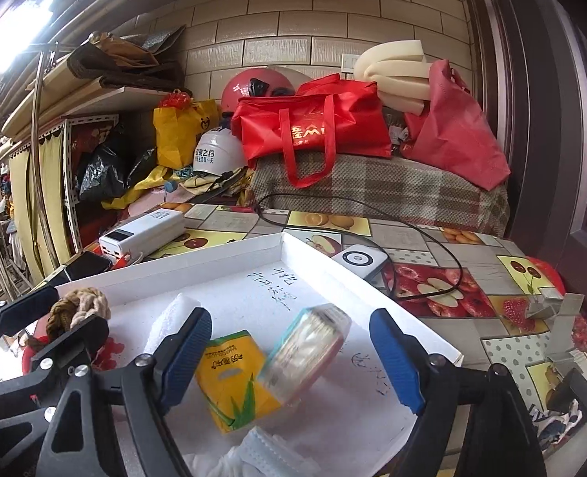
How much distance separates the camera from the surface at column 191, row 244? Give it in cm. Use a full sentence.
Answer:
The surface at column 191, row 244 has a depth from the camera of 36.1 centimetres.
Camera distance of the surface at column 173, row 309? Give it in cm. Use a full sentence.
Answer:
The z-distance from the camera to the surface at column 173, row 309 is 15.0 centimetres.
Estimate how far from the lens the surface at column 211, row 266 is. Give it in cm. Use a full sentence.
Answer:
Looking through the camera, the surface at column 211, row 266 is about 26.0 centimetres away.
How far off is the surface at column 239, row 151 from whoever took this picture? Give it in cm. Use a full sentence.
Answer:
The camera sees the surface at column 239, row 151 at a depth of 70.1 centimetres.
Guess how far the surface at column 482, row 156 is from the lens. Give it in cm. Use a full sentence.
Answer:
Judging by eye, the surface at column 482, row 156 is 43.0 centimetres from the camera.
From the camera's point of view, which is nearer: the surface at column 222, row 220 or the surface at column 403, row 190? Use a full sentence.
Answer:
Of the surface at column 403, row 190 and the surface at column 222, row 220, the one nearer the lens is the surface at column 222, row 220.
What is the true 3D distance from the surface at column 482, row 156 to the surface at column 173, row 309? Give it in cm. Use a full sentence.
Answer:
In the real scene, the surface at column 482, row 156 and the surface at column 173, row 309 are separated by 66.0 centimetres, point to point.
